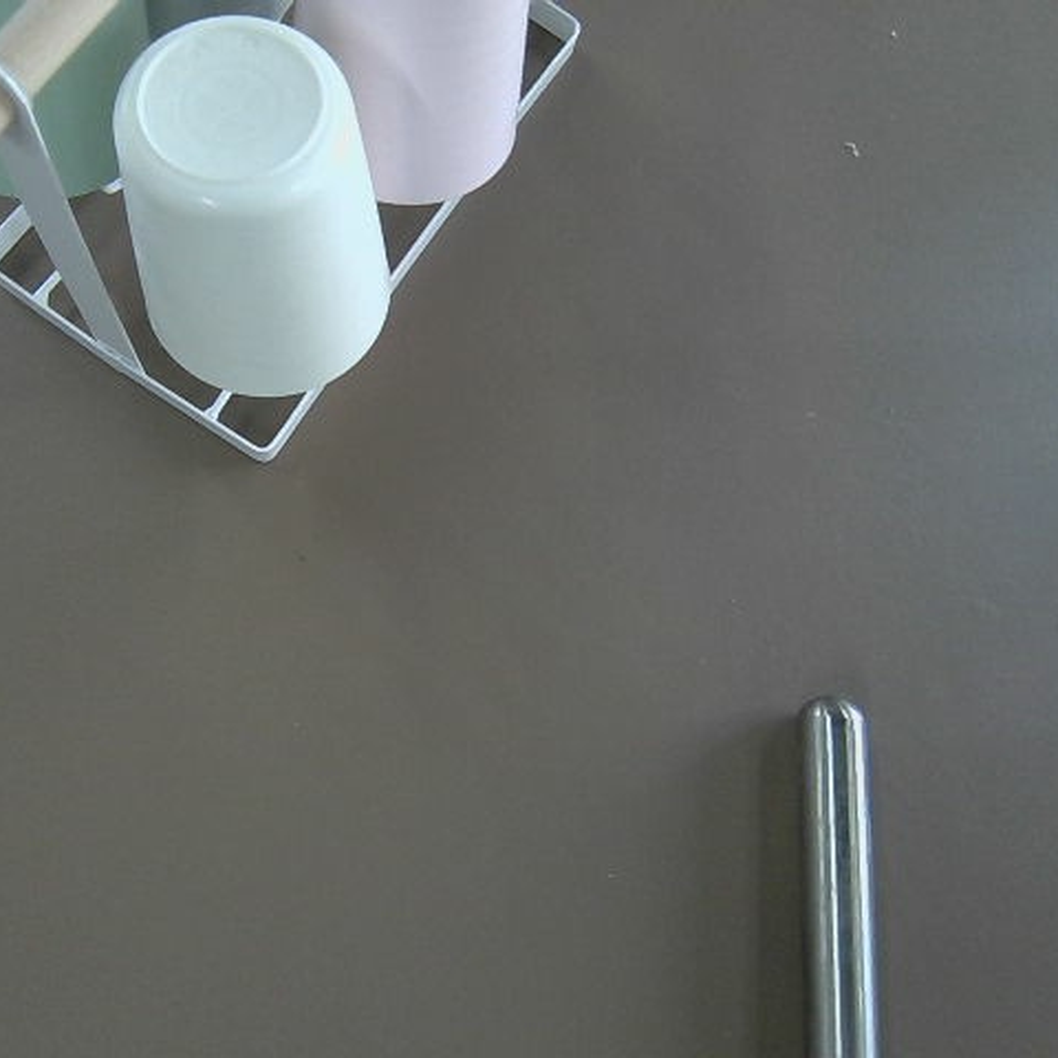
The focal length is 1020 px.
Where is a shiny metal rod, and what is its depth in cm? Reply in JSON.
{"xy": [851, 898], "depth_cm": 36.3}
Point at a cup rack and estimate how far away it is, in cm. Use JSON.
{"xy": [45, 210], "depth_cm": 27.6}
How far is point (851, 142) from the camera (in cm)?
44.4
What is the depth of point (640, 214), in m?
0.427
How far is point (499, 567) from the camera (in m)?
0.392
